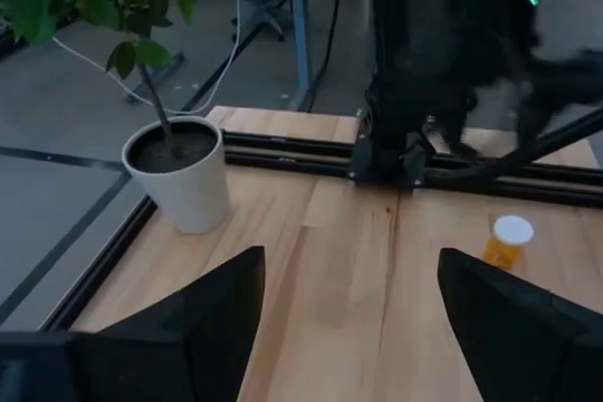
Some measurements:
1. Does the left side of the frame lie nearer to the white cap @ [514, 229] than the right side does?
no
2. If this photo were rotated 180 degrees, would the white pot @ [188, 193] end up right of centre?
yes
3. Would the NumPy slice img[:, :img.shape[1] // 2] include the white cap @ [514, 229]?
no
